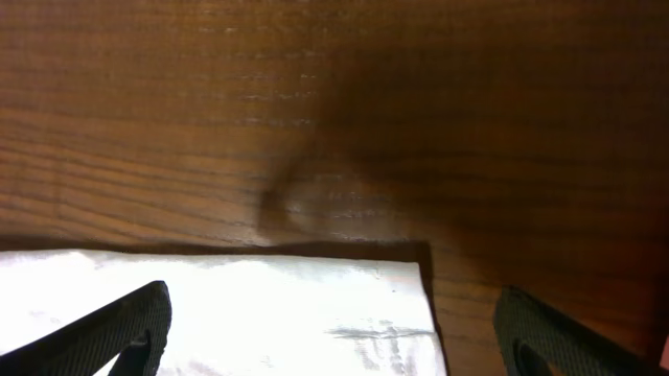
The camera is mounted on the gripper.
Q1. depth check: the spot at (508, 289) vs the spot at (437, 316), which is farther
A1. the spot at (437, 316)

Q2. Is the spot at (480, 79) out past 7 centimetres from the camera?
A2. yes

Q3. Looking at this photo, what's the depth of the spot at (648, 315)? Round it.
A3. about 10 centimetres

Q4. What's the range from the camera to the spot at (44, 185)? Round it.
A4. about 15 centimetres

